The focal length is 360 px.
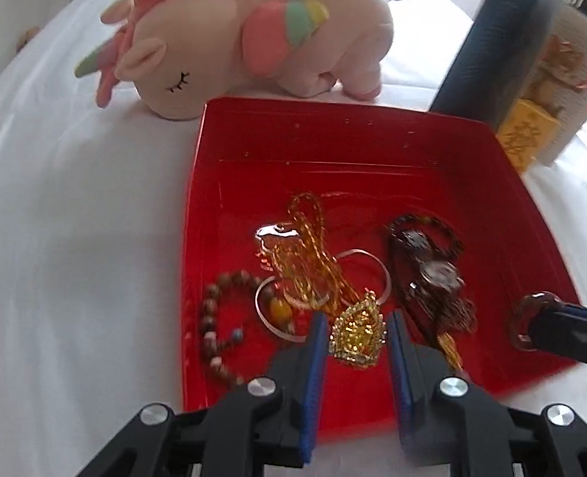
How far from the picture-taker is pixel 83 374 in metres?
0.191

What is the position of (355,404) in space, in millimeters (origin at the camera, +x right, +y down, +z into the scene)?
(36, 104, 203)

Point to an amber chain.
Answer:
[304,244]

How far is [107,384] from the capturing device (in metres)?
0.191

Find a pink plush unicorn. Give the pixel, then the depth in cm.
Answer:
(263, 31), 25.0 cm

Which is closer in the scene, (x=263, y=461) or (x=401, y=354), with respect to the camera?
(x=263, y=461)

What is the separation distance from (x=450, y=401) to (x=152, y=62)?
11.05 inches

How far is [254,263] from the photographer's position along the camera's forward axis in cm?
25.0

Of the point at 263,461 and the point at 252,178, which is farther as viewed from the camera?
the point at 252,178

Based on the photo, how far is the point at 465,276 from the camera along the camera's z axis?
0.264m

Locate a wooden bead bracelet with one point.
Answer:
(210, 344)

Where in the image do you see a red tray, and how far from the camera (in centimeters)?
(344,112), 27.0 centimeters

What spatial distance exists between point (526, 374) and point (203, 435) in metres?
0.246

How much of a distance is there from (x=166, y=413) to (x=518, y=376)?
0.830ft

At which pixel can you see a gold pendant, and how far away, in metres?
[358, 339], 0.123 metres

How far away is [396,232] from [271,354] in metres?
0.135

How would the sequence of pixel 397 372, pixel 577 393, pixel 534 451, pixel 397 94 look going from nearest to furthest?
pixel 534 451 → pixel 397 372 → pixel 577 393 → pixel 397 94

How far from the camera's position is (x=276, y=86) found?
0.368 meters

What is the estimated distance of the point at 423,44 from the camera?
522mm

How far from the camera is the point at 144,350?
207 mm

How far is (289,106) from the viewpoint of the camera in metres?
0.259

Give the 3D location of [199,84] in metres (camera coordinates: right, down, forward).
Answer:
(-0.085, -0.131, 0.278)

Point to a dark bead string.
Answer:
(430, 273)
